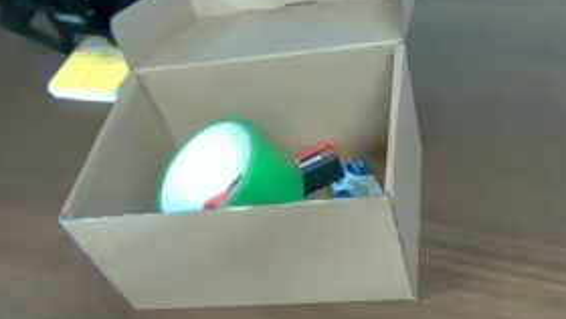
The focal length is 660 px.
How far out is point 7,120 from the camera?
0.673m

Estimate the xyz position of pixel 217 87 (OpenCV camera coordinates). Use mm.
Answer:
(-45, -51, 483)

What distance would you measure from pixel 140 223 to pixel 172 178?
61mm

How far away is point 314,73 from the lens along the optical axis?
0.451 metres

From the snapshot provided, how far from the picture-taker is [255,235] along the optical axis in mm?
366

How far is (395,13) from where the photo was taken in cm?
48.3

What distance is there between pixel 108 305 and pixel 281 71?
0.661 feet

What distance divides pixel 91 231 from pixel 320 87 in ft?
0.573

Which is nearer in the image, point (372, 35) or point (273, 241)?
point (273, 241)

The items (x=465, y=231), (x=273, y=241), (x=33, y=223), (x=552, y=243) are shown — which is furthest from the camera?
(x=33, y=223)

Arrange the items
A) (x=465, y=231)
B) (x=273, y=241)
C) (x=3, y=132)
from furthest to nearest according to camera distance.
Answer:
(x=3, y=132)
(x=465, y=231)
(x=273, y=241)

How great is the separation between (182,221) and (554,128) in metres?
0.280

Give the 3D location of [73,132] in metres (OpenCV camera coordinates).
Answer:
(-0.187, -0.024, 0.629)

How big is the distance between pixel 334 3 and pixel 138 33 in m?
0.156

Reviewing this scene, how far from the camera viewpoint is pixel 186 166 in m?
0.438

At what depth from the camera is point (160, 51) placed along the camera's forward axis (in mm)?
517

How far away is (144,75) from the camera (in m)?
0.486

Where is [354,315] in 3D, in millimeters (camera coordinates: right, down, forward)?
(46, 98, 405)

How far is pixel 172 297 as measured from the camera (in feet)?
1.452

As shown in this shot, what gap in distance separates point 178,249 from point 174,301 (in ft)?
0.210

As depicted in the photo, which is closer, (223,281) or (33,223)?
(223,281)

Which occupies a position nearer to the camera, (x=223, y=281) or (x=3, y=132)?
(x=223, y=281)

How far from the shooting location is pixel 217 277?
0.415 metres
